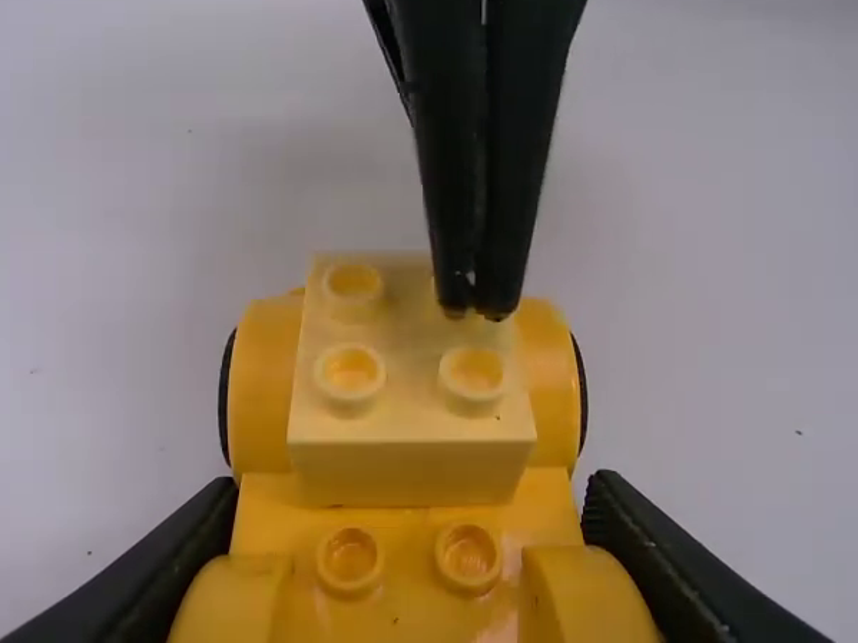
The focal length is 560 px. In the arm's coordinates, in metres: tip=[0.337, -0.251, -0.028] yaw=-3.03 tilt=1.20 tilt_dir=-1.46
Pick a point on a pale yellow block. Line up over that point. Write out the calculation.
Pale yellow block: at (408, 450)
Spot straight below the gripper: (414, 507)
Gap right in the image ≈ -0.001 m
Gap up in the image ≈ -0.005 m, after correcting for the viewing angle (in raw pixels, the point is above the landing spot)
Image right, in the arm's axes = (cos(yaw), sin(yaw)) = (cos(-3.03), sin(-3.03)) = (-0.994, -0.111)
Image up, in the arm's axes = (-sin(yaw), cos(yaw)) = (0.111, -0.994)
Move = gap right × image right + gap up × image up = -0.001 × (-0.994, -0.111) + (-0.005) × (0.111, -0.994) = (0.000, 0.005) m
Goal = tip + move = (0.337, -0.251) + (0.000, 0.005) = (0.337, -0.246) m
Length of the move = √(0.000² + 0.005²) = 0.005 m
Lined up to begin with (within 0.02 m)? 0.005 < 0.02, so yes
